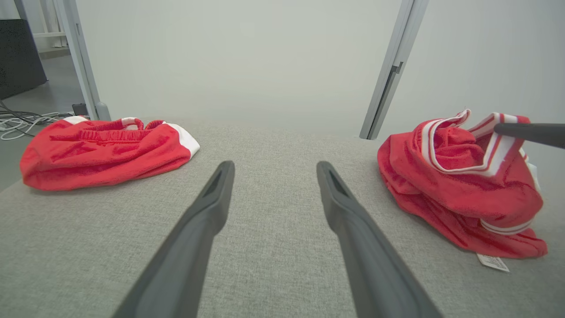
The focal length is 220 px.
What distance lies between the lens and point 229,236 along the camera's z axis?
21.5 centimetres

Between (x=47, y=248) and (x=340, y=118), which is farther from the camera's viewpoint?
(x=340, y=118)

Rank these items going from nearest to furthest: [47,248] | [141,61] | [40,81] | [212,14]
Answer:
[47,248]
[212,14]
[141,61]
[40,81]

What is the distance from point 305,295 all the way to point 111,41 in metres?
0.909

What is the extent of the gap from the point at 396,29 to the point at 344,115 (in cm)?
28.3

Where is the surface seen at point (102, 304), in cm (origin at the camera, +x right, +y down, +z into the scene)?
(-13.8, 11.9, 15.9)

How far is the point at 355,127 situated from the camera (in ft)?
2.482

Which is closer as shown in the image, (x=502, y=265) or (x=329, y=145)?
(x=502, y=265)

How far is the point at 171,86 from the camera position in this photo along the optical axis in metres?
0.747

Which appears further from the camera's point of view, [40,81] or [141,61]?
[40,81]

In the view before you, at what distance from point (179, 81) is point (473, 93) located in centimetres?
95.7

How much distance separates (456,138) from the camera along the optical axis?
0.733 ft

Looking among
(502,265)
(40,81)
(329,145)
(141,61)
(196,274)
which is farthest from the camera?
(40,81)

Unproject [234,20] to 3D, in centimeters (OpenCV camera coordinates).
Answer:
(-13.7, -38.4, 63.0)

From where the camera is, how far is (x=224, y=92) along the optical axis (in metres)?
0.740

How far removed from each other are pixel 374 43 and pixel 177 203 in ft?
2.177

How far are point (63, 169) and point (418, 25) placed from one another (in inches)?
32.18

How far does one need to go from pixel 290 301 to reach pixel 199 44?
0.725 m

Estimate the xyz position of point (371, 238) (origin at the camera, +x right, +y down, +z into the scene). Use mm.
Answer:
(27, 26, 64)

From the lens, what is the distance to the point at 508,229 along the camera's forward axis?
0.655 feet

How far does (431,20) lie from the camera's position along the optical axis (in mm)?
585

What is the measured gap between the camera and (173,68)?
716 mm

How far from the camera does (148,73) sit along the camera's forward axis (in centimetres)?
73.1
